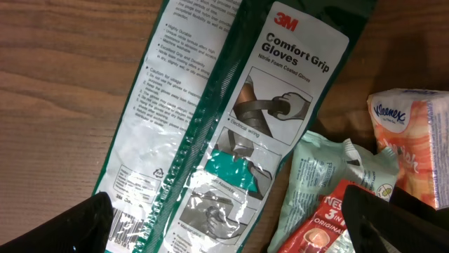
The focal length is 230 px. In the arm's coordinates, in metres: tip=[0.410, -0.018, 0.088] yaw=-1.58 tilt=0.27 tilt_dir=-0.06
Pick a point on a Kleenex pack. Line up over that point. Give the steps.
Kleenex pack: at (411, 140)
Going straight down, the gripper lands at: (221, 155)
Gap right in the image ≈ 0.123 m
Gap up in the image ≈ 0.017 m
Image right, in the arm's axes = (cos(yaw), sin(yaw)) = (cos(-1.58), sin(-1.58)) = (-0.009, -1.000)
Image up, in the arm's axes = (-sin(yaw), cos(yaw)) = (1.000, -0.009)
Move = gap right * image right + gap up * image up = 0.123 * (-0.009, -1.000) + 0.017 * (1.000, -0.009) = (0.016, -0.123) m
New position = tip + move = (0.410, -0.018) + (0.016, -0.123) = (0.426, -0.141) m
Length of the move = sqrt(0.016^2 + (-0.123)^2) = 0.124 m
Lined up before moving (within 0.02 m)? 0.124 >= 0.02, so no
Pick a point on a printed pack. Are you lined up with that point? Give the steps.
Printed pack: at (281, 105)
Going straight down, the gripper lands at: (221, 155)
Gap right in the image ≈ 0.042 m
Gap up in the image ≈ 0.037 m
Image right, in the arm's axes = (cos(yaw), sin(yaw)) = (cos(-1.58), sin(-1.58)) = (-0.009, -1.000)
Image up, in the arm's axes = (-sin(yaw), cos(yaw)) = (1.000, -0.009)
Move = gap right * image right + gap up * image up = 0.042 * (-0.009, -1.000) + 0.037 * (1.000, -0.009) = (0.037, -0.042) m
New position = tip + move = (0.410, -0.018) + (0.037, -0.042) = (0.447, -0.060) m
Length of the move = sqrt(0.037^2 + (-0.042)^2) = 0.056 m
Lined up (within 0.02 m)? 0.056 >= 0.02, so no
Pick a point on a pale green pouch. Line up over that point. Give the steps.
Pale green pouch: at (330, 183)
Going straight down, the gripper lands at: (221, 155)
Gap right in the image ≈ 0.080 m
Gap up in the image ≈ -0.019 m
Image right, in the arm's axes = (cos(yaw), sin(yaw)) = (cos(-1.58), sin(-1.58)) = (-0.009, -1.000)
Image up, in the arm's axes = (-sin(yaw), cos(yaw)) = (1.000, -0.009)
Move = gap right * image right + gap up * image up = 0.080 * (-0.009, -1.000) + (-0.019) * (1.000, -0.009) = (-0.020, -0.080) m
New position = tip + move = (0.410, -0.018) + (-0.020, -0.080) = (0.390, -0.098) m
Length of the move = sqrt((-0.020)^2 + (-0.080)^2) = 0.082 m
Lined up before moving (within 0.02 m)? 0.082 >= 0.02, so no
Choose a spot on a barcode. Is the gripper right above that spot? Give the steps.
Barcode: at (130, 228)
Going straight down, the gripper lands at: (221, 155)
Gap right in the image ≈ -0.075 m
Gap up in the image ≈ -0.066 m
Image right, in the arm's axes = (cos(yaw), sin(yaw)) = (cos(-1.58), sin(-1.58)) = (-0.009, -1.000)
Image up, in the arm's axes = (-sin(yaw), cos(yaw)) = (1.000, -0.009)
Move = gap right * image right + gap up * image up = -0.075 * (-0.009, -1.000) + (-0.066) * (1.000, -0.009) = (-0.065, 0.076) m
New position = tip + move = (0.410, -0.018) + (-0.065, 0.076) = (0.345, 0.058) m
Length of the move = sqrt((-0.065)^2 + 0.076^2) = 0.100 m
Lined up (within 0.02 m)? 0.100 >= 0.02, so no
